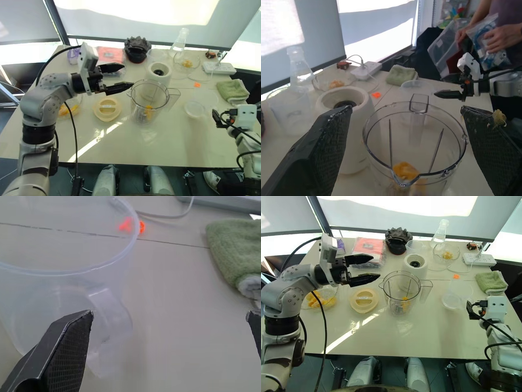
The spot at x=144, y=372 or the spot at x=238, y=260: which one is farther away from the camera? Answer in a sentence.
Comparing the spot at x=238, y=260 and the spot at x=144, y=372, the more distant object is the spot at x=238, y=260.
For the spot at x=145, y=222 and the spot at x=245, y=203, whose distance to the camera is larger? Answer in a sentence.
Ranking the spot at x=145, y=222 and the spot at x=245, y=203 by depth, the farther comes out as the spot at x=245, y=203.
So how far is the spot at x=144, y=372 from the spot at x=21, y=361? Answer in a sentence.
A string stretched from the spot at x=144, y=372 to the spot at x=21, y=361 would measure 5.3 in.
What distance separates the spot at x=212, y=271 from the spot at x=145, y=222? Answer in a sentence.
The segment joining the spot at x=212, y=271 and the spot at x=145, y=222 has a length of 4.7 in.
